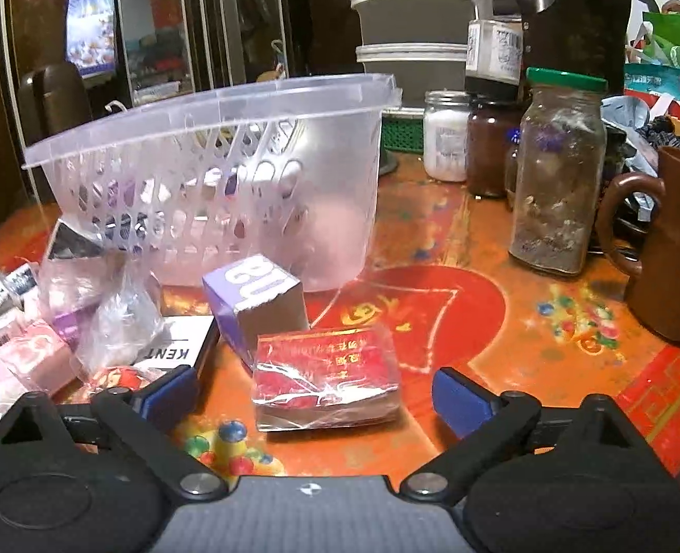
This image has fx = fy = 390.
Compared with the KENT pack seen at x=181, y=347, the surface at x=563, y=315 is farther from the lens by 1.3 inches.
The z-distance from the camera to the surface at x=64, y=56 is 29.7 inches.
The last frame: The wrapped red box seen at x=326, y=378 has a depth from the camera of 6.2 inches.
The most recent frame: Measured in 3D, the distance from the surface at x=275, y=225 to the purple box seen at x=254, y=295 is 2.2 inches.
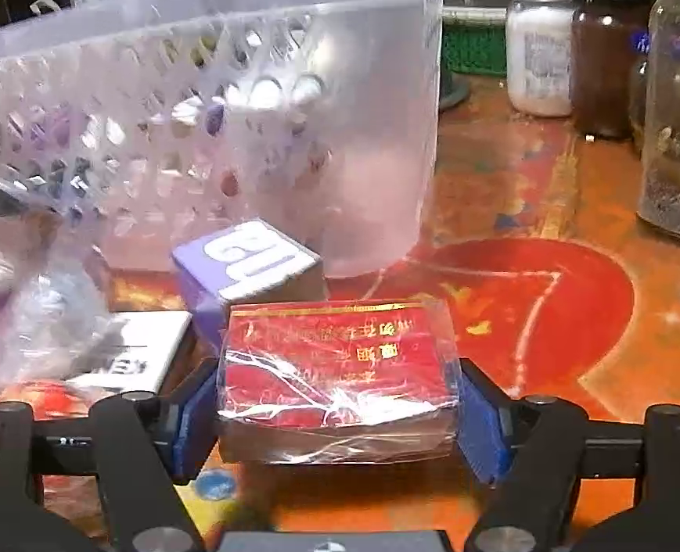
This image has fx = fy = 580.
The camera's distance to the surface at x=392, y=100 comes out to 8.2 inches.
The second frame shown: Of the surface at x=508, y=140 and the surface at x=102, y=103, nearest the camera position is the surface at x=102, y=103.
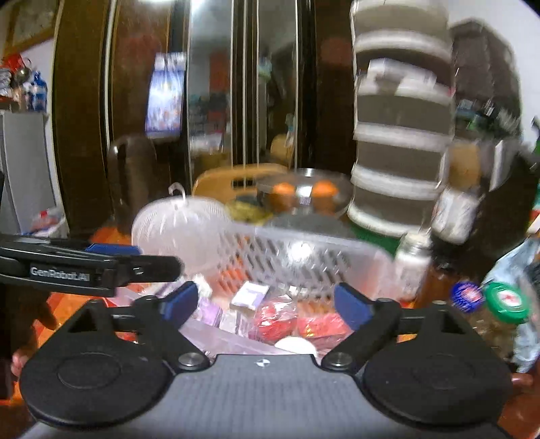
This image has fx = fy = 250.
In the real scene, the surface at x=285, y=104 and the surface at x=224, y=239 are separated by 38.7 inches, point to point.
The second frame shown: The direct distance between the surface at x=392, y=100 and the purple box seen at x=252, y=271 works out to 3.2 inches.
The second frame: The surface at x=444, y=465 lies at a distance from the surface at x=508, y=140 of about 11.3 inches.
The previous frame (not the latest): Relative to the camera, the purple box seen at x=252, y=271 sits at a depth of 7.5 inches.
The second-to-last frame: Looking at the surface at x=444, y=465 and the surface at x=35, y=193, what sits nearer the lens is the surface at x=444, y=465.
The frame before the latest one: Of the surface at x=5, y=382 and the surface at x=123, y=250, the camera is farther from the surface at x=123, y=250.
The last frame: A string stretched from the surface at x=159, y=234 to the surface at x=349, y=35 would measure 53.5 inches.
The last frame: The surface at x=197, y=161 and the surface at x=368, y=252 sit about 39.6 inches from each other.
